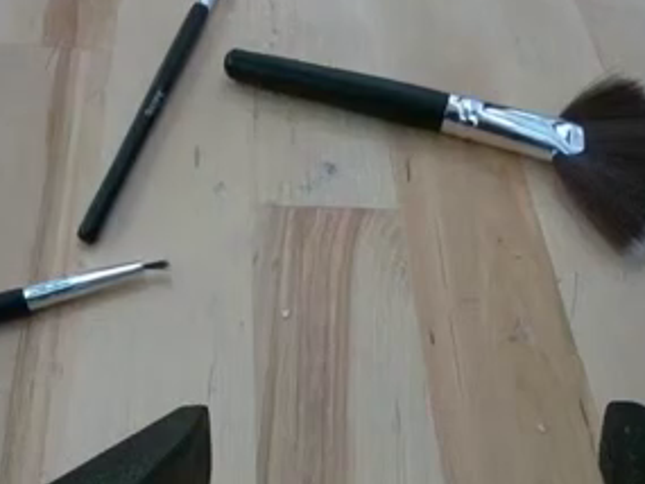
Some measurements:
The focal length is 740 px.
3D dist the point at (535, 292) to the point at (480, 32):
4.5 in.
camera range to the point at (385, 130):
9.2 in.
true distance the point at (385, 130) to the point at (91, 335):
4.4 in.
the point at (157, 152) camera distance:
8.5 in.
farther from viewpoint the point at (605, 87) vs the point at (91, 335):
The point at (605, 87).
